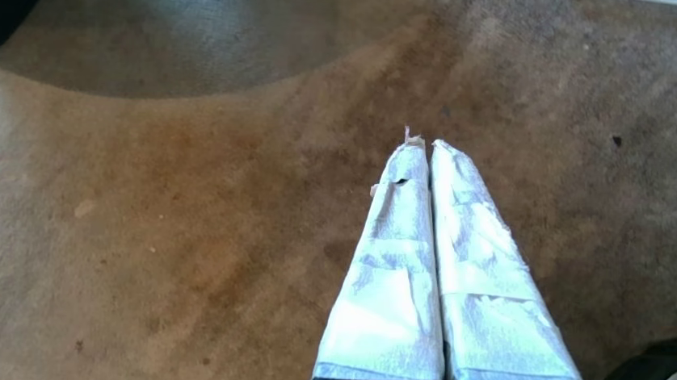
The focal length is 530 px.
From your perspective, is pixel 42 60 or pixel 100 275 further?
pixel 42 60

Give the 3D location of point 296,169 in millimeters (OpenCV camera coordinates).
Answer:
(-55, -27, 707)

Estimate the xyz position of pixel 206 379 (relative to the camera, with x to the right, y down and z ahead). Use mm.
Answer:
(-164, 237, 672)

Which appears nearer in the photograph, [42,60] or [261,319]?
[261,319]

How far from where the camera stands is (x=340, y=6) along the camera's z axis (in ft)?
2.434

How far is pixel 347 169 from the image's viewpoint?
70.1 cm

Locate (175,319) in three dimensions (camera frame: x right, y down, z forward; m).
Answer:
(-0.207, 0.164, 0.688)

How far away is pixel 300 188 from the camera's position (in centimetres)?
70.2

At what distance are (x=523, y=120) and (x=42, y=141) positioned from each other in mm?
655

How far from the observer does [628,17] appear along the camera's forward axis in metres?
0.702

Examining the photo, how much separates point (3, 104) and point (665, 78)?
91.4 cm

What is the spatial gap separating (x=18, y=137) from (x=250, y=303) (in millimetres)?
398

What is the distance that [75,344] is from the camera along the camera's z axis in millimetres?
696

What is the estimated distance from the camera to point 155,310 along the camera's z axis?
0.693m

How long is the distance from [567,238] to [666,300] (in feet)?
0.473

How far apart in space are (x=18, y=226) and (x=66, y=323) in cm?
14.8

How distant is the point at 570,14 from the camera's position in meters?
0.710

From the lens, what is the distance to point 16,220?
73.3cm

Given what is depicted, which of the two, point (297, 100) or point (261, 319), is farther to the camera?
point (297, 100)

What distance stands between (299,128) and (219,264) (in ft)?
0.678

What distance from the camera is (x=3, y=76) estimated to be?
77.2 centimetres
